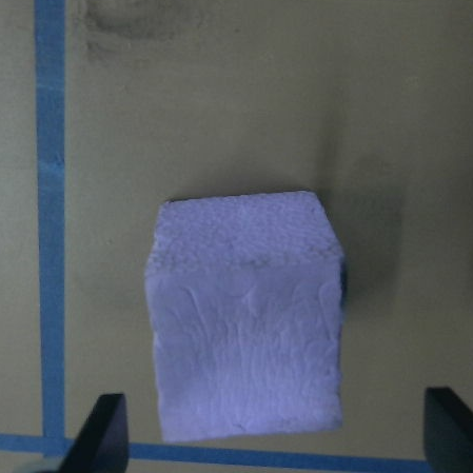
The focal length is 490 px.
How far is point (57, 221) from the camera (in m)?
0.190
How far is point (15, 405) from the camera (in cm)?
22.2
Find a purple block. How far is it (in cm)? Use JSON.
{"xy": [243, 268], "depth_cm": 13.6}
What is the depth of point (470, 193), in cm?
19.1
